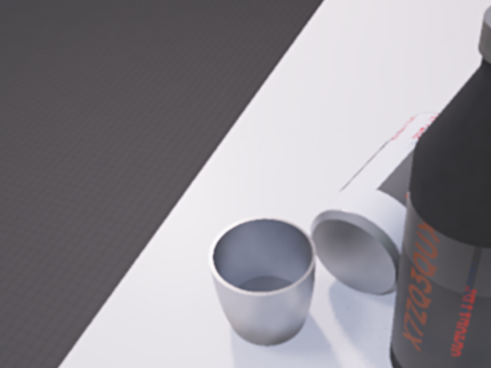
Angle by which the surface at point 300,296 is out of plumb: 3°
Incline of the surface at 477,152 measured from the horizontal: 64°
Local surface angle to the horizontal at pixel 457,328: 90°
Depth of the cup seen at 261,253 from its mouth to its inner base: 48 mm
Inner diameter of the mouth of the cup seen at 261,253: 59 mm
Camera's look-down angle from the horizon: 41°
